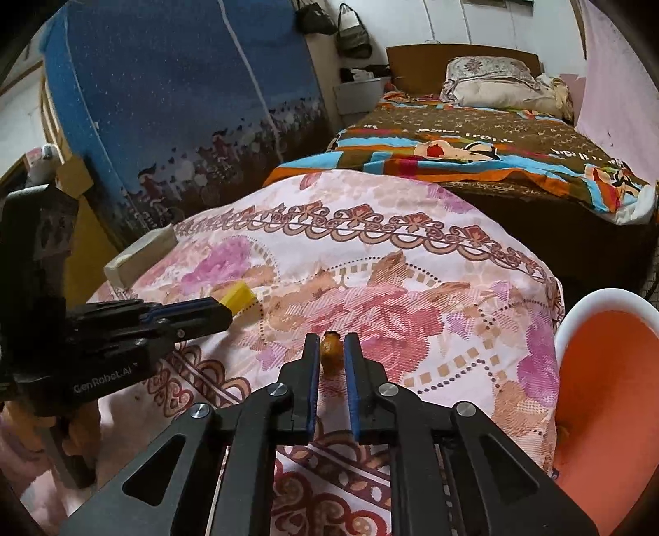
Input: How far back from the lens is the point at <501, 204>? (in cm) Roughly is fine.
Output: about 43 centimeters
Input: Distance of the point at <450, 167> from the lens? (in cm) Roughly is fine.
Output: about 48 centimeters
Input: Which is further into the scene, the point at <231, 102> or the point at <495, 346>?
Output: the point at <231, 102>
